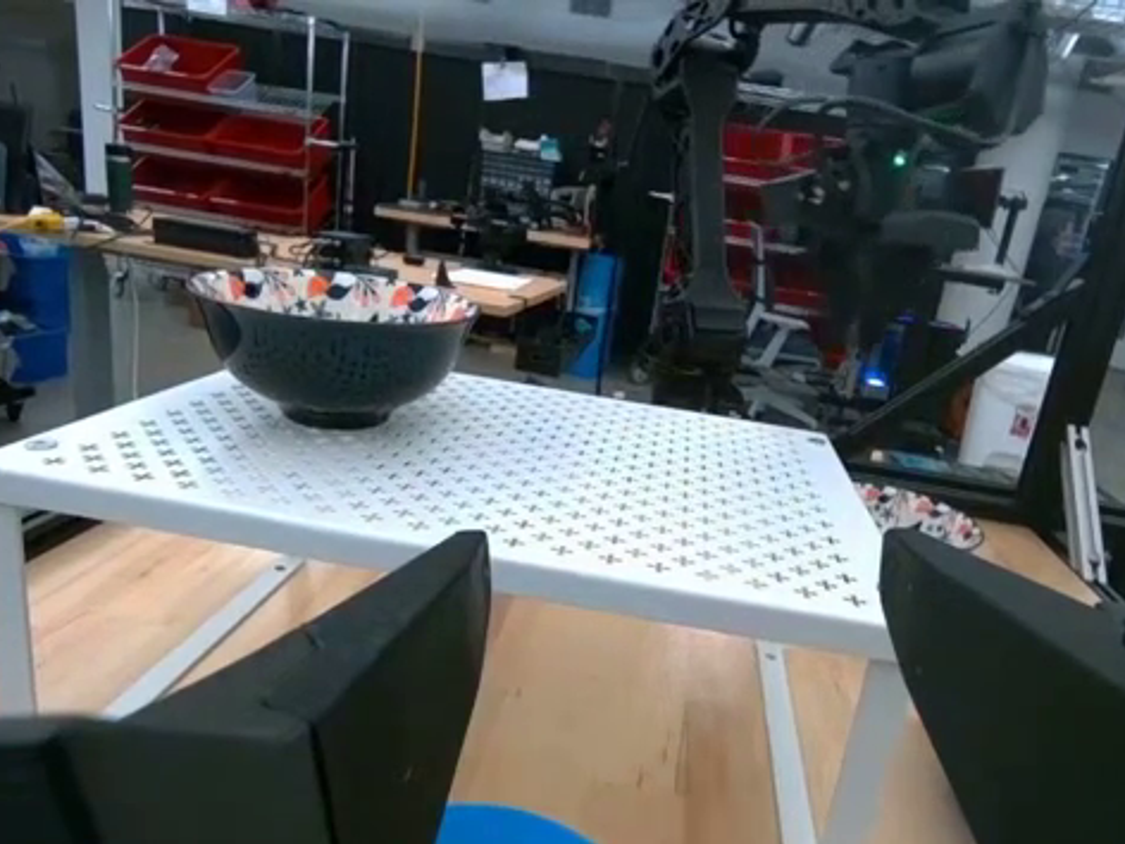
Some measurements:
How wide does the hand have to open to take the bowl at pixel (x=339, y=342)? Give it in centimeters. Probably around 10 centimeters.
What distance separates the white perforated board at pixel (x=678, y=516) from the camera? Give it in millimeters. The white perforated board at pixel (x=678, y=516) sits about 291 millimeters away.
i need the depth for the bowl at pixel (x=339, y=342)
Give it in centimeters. Roughly 29 centimeters.
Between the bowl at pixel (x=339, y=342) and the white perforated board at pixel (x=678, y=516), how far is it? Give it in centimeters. Looks like 14 centimeters.
